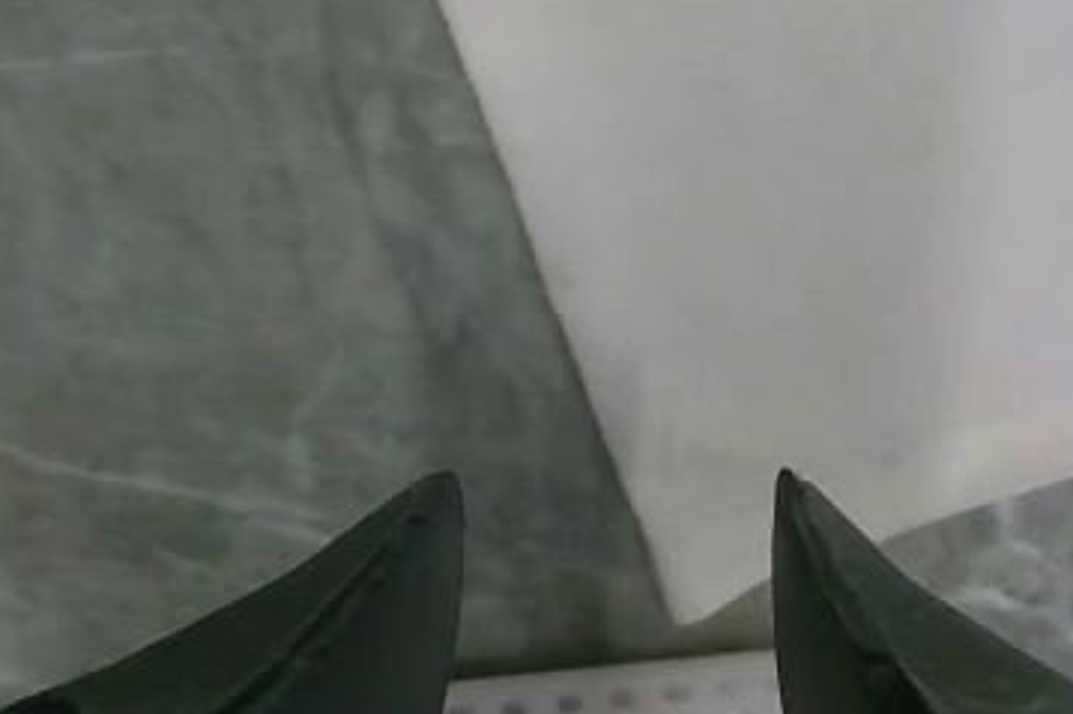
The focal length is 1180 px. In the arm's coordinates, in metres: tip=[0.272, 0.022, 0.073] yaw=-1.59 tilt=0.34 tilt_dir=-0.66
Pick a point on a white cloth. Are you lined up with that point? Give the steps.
White cloth: pixel (1026, 64)
Going straight down, the gripper lands at: (552, 265)
Gap right in the picture ≈ 0.080 m
Gap up in the picture ≈ 0.030 m
Picture right, in the arm's axes = (cos(yaw), sin(yaw)) = (cos(-1.59), sin(-1.59)) = (-0.019, -1.000)
Picture up, in the arm's axes = (-sin(yaw), cos(yaw)) = (1.000, -0.019)
Move = gap right × picture right + gap up × picture up = 0.080 × (-0.019, -1.000) + 0.030 × (1.000, -0.019) = (0.028, -0.081) m
New position = tip + move = (0.272, 0.022) + (0.028, -0.081) = (0.300, -0.059) m
Length of the move = √(0.028² + (-0.081)²) = 0.086 m
Lined up (within 0.02 m)? 0.086 ≥ 0.02, so no
